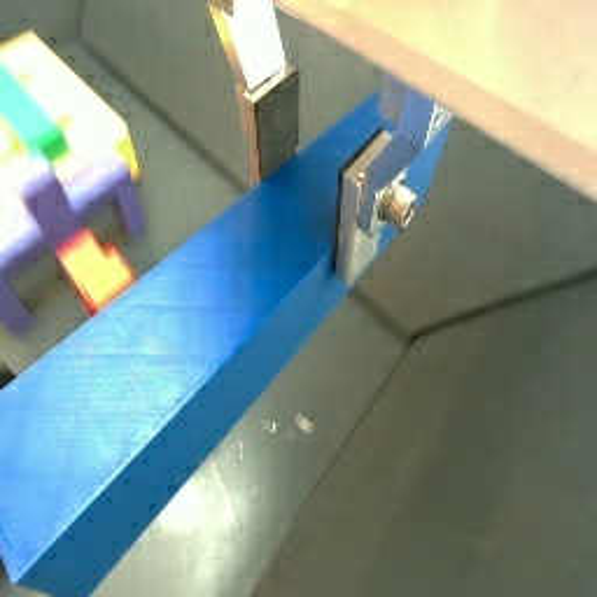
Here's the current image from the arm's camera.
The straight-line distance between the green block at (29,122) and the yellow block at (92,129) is 0.060 m.
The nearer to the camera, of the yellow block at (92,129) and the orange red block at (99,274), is the orange red block.
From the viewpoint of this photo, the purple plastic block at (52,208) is 0.329 m away.
